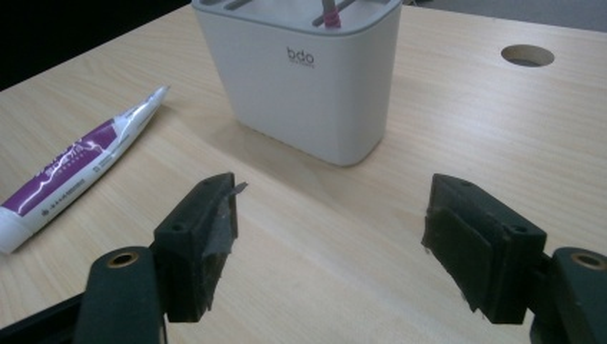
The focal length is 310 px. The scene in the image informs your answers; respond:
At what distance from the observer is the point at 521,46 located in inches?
13.83

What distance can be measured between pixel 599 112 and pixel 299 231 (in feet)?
0.89

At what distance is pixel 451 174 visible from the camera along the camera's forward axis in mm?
237

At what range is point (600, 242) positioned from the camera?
0.614ft

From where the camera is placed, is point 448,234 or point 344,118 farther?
point 344,118

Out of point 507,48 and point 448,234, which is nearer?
point 448,234

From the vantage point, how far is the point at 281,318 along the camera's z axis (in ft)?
0.59

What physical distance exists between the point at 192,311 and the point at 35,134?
0.39 m

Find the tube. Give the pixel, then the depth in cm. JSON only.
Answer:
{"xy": [72, 168], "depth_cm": 26.0}

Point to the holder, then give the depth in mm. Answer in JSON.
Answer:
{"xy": [299, 79], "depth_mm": 207}

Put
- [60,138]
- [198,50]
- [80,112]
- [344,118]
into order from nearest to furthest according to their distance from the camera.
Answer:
[344,118] → [60,138] → [80,112] → [198,50]

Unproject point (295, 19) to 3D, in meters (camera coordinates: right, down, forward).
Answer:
(-0.006, -0.131, 0.267)

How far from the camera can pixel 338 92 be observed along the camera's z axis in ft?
0.65

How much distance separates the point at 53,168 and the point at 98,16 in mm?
648

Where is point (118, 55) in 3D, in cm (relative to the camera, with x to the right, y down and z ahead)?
(-27.2, -17.2, 45.5)

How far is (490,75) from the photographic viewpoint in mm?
318

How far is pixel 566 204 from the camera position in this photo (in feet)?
0.68

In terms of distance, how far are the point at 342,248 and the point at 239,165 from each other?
118 mm

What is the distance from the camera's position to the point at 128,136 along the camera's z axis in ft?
0.96
